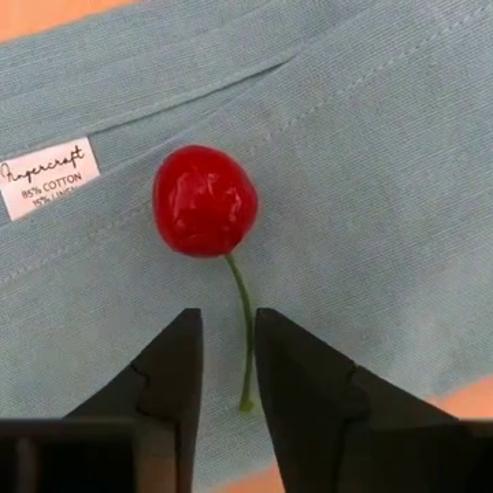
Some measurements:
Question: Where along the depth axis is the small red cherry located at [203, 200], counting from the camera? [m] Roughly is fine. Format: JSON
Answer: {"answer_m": 0.10}

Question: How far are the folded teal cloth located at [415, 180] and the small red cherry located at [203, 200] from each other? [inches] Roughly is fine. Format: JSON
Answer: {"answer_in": 2}

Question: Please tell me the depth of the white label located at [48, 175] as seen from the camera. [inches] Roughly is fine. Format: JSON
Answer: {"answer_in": 4}

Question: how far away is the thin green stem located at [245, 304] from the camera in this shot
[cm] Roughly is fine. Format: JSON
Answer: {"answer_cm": 11}

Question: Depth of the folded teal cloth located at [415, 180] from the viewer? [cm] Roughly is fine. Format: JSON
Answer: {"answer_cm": 11}

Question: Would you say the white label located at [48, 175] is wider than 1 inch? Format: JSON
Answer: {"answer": false}

